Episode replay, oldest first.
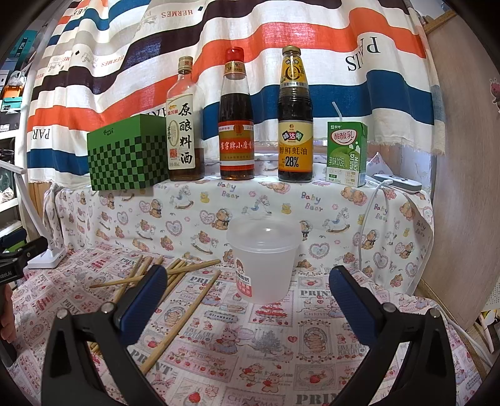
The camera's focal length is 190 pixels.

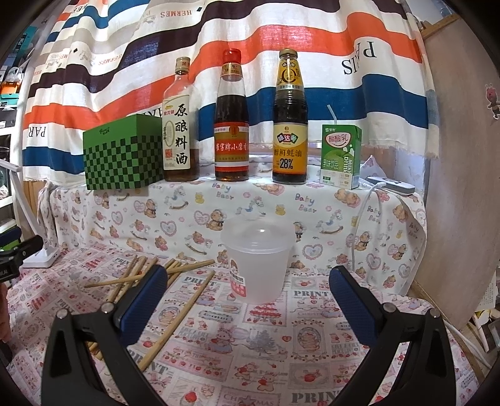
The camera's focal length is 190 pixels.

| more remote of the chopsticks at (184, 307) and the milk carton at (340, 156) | the milk carton |
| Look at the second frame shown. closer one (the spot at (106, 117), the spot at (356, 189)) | the spot at (356, 189) |
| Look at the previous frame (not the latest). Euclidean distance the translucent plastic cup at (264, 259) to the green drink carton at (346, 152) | 21.7 cm |
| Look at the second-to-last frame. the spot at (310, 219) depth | 29.2 cm |
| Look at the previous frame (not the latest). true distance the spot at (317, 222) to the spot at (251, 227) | 11.3 cm |
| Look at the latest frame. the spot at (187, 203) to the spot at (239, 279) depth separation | 8.3 cm |
